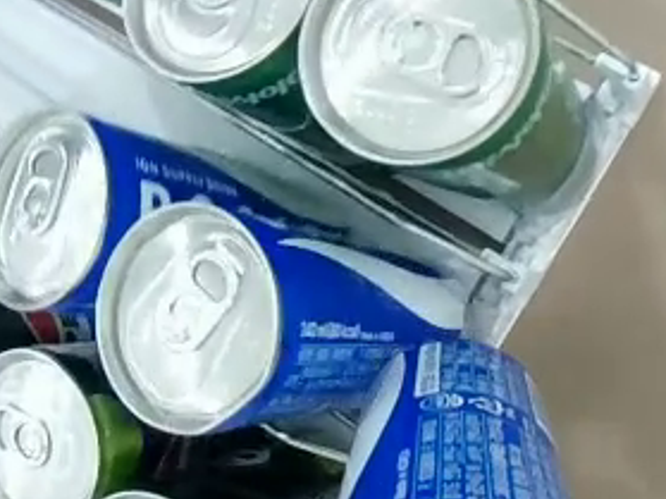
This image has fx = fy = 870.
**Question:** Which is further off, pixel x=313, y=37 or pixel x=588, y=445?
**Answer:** pixel x=588, y=445

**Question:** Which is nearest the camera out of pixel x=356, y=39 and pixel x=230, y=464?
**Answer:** pixel x=356, y=39

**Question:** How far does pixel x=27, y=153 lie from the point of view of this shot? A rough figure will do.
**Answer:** 21cm

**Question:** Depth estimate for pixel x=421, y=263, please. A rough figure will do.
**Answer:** 31cm

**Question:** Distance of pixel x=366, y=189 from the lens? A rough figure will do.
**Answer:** 32cm

